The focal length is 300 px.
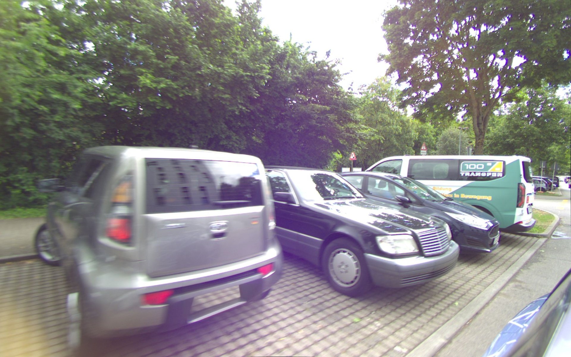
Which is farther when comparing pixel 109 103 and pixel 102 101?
pixel 102 101

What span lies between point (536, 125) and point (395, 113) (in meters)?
20.3

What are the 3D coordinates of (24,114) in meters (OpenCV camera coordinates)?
(-6.60, -1.51, 7.58)

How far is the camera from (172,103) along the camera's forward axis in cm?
884

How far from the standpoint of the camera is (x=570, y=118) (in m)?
25.2

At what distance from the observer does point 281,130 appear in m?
12.7

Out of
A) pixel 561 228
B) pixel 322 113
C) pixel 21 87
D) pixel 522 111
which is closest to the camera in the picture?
pixel 21 87

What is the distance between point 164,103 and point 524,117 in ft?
106

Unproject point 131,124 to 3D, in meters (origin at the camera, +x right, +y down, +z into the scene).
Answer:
(-5.16, -1.68, 10.17)

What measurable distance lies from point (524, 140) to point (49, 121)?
111ft

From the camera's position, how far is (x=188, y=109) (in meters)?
9.67

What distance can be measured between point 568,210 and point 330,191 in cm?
1426

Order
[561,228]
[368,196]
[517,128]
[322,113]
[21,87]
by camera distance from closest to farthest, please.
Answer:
[368,196]
[21,87]
[561,228]
[322,113]
[517,128]

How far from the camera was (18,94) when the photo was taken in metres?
6.68

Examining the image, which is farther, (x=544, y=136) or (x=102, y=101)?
(x=544, y=136)

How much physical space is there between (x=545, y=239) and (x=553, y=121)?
1053 inches

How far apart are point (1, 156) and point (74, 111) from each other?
211cm

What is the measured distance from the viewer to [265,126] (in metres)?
11.9

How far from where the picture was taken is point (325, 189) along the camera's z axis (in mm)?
6036

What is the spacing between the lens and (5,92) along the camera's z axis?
21.3ft

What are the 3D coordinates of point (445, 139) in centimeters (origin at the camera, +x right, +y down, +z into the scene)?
(2438, -519, 4407)

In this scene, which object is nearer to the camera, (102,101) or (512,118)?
(102,101)

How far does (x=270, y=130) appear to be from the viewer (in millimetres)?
12817
